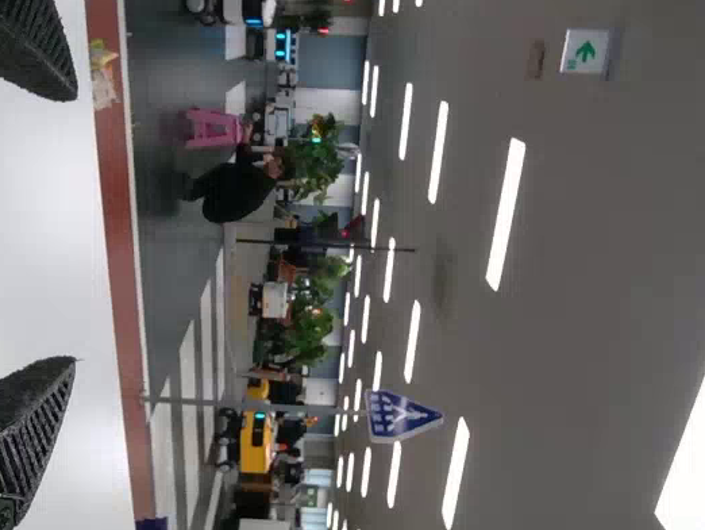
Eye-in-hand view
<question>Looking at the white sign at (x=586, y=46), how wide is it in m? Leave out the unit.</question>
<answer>0.2</answer>
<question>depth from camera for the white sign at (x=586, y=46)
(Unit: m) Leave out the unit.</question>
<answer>2.9</answer>
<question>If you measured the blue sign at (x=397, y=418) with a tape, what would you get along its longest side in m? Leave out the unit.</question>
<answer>0.5</answer>
